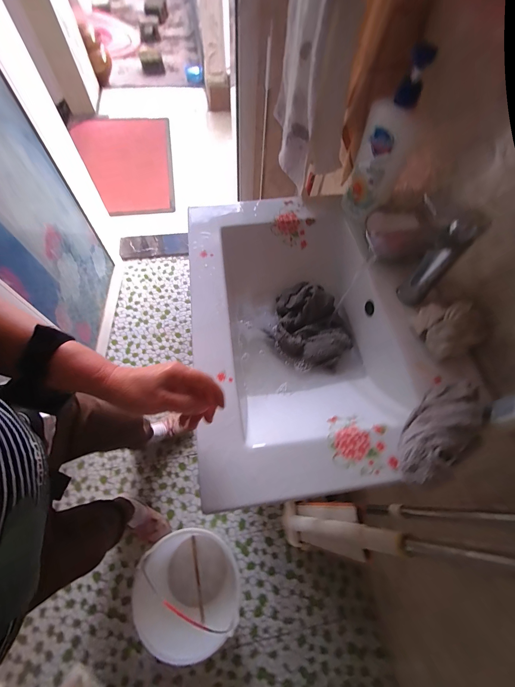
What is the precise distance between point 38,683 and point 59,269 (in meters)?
1.338

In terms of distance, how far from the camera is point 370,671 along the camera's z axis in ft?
2.956

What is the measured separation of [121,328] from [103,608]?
1.085 metres

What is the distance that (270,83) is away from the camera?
3.113 feet

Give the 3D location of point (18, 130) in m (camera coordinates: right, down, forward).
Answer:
(-0.726, -0.646, 0.834)

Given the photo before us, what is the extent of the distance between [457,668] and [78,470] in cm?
134.7

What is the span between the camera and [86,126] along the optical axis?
209.0 centimetres

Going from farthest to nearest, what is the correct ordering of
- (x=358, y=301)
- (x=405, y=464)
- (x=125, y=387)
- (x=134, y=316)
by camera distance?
(x=134, y=316) → (x=358, y=301) → (x=405, y=464) → (x=125, y=387)

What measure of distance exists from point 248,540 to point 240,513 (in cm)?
9.4

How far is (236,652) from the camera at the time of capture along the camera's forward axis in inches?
35.64

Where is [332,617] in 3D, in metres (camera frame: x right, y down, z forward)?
(0.259, 0.944, 0.947)

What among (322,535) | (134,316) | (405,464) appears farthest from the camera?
(134,316)

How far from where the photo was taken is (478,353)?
0.439 meters

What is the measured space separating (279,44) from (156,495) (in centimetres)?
162.0

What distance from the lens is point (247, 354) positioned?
0.566 metres

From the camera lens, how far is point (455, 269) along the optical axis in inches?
18.15

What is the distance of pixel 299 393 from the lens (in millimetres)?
532

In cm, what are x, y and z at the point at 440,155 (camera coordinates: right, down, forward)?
(31.4, -32.1, 47.1)

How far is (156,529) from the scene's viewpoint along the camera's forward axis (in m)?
0.997

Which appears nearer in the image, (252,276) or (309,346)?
(309,346)

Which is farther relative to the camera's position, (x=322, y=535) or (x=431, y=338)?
(x=322, y=535)

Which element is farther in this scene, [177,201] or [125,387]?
[177,201]

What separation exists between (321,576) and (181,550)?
1.686ft
